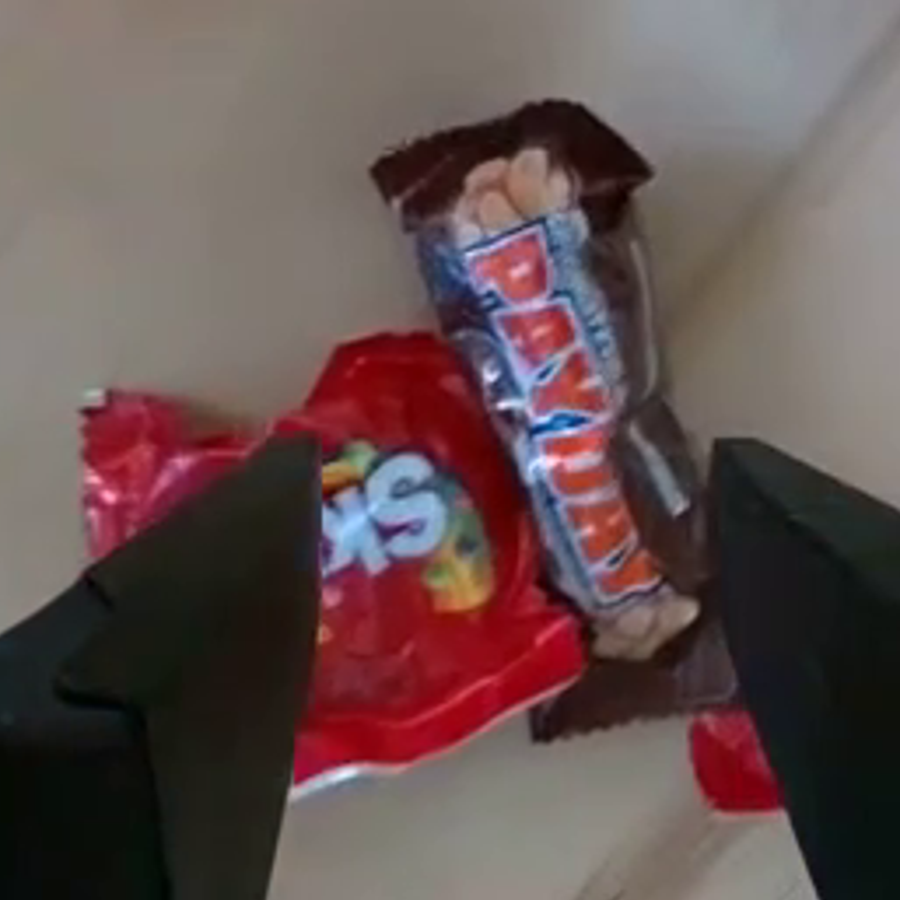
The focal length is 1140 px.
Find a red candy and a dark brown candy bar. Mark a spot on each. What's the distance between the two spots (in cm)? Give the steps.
Red candy: at (450, 646), depth ≈ 16.6 cm
Dark brown candy bar: at (513, 187), depth ≈ 16.2 cm
Offset across the image ≈ 6.7 cm
Depth offset = 16.6 - 16.2 = 0.4 cm
Total distance = √(offset across the image² + depth offset²) = √(6.7² + 0.4²) = 6.7 cm
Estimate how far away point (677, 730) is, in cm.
19.7
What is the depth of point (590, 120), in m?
0.16
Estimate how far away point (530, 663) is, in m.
0.17
